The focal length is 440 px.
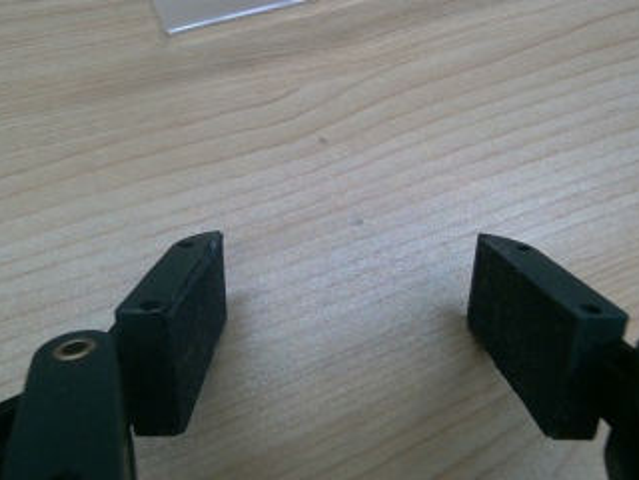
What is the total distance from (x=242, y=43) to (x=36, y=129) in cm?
7.7

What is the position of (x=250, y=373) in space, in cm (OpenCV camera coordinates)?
(-1.7, 3.2, 10.3)

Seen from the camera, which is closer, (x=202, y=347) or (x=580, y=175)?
(x=202, y=347)

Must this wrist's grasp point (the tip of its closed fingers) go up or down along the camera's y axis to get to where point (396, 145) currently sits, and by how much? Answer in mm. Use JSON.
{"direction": "up", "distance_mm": 38}

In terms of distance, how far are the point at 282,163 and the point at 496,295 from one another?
0.246ft

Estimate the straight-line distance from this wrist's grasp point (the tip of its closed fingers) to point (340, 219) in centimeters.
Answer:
1.7

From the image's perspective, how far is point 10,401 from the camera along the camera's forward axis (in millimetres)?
62

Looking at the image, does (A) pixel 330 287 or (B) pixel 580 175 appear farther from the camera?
(B) pixel 580 175

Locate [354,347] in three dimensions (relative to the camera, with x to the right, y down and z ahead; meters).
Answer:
(0.009, 0.026, 0.107)

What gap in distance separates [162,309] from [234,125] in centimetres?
9.0

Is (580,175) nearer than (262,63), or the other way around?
(580,175)

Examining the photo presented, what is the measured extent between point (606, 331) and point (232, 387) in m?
0.08

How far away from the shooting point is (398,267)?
0.12m

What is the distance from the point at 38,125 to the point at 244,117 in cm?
6.7

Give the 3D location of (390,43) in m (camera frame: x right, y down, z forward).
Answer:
(0.026, -0.074, 0.163)

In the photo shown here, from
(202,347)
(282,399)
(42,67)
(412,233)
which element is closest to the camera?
(202,347)

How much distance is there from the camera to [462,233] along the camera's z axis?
0.405ft

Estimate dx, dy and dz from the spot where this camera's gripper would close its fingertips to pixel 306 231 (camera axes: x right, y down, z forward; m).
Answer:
(-0.010, -0.010, 0.009)

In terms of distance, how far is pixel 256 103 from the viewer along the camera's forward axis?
14.6 cm

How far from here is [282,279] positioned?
115mm

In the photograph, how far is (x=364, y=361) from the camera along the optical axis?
10.5 cm

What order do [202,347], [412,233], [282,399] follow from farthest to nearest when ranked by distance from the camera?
1. [412,233]
2. [282,399]
3. [202,347]

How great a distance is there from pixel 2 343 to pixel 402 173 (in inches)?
4.61

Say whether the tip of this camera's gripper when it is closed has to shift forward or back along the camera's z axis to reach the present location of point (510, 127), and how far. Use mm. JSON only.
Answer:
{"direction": "forward", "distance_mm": 30}

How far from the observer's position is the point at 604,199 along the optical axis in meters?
0.13

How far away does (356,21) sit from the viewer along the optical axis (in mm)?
168

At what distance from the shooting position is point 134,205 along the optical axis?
125 mm
